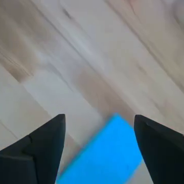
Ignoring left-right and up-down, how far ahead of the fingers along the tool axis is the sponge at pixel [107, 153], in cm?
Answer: I'd say 6.8 cm.
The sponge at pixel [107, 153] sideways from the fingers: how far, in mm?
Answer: My estimate is 18 mm right.
